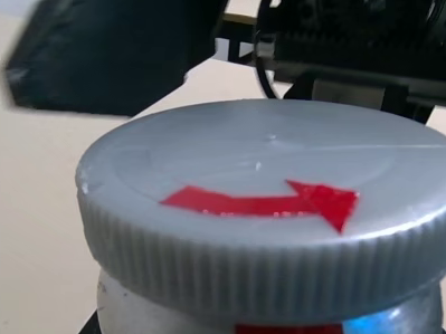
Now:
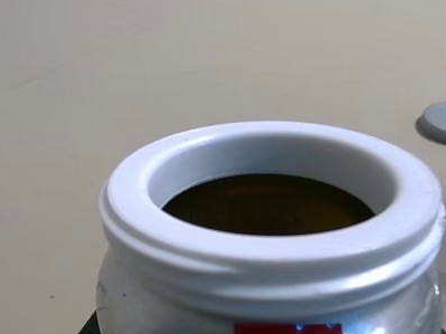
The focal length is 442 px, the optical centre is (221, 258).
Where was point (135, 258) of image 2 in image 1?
moved
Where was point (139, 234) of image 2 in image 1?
moved
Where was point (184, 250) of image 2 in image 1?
moved
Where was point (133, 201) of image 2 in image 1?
moved
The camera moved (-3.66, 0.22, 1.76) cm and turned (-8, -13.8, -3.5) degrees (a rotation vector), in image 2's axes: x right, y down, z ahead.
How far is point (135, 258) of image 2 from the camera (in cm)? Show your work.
Same point in image 1: it moved, so can't triangulate
Depth by eye ≈ 6.7 cm
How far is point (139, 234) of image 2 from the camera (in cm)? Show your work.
Same point in image 1: it moved, so can't triangulate
Depth by eye ≈ 6.6 cm
